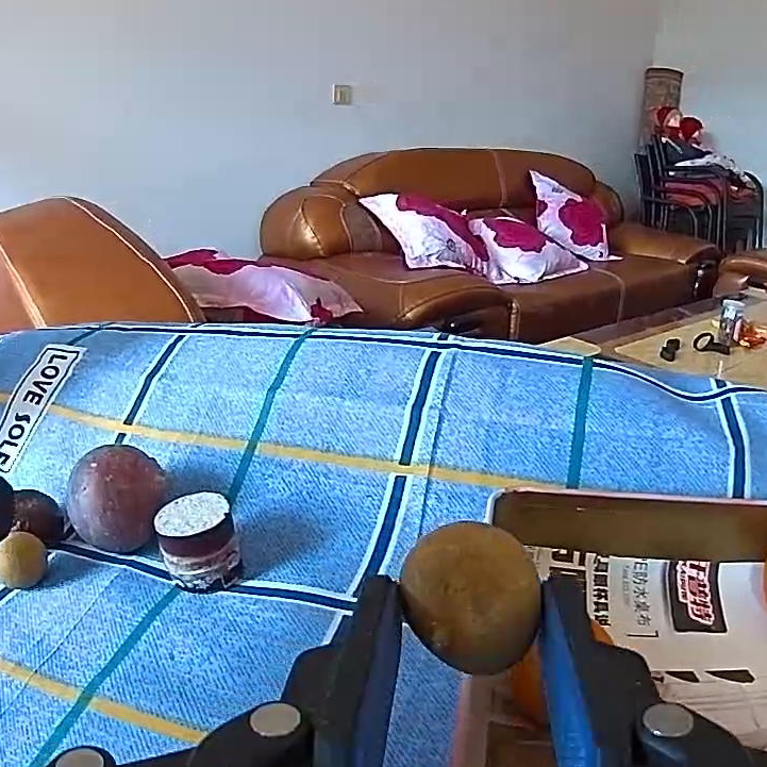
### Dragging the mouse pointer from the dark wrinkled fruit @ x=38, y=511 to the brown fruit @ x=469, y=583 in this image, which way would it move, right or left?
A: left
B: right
B

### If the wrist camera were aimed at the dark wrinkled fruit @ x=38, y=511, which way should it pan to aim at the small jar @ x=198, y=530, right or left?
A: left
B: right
B

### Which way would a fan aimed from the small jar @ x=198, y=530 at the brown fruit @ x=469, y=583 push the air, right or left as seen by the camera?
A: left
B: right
B

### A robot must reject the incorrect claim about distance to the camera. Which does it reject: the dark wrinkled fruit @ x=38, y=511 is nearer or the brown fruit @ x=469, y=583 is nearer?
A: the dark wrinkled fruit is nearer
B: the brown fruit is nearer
A

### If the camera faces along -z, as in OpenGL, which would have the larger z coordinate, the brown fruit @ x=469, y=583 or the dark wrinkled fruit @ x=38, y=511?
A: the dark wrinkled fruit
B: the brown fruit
B

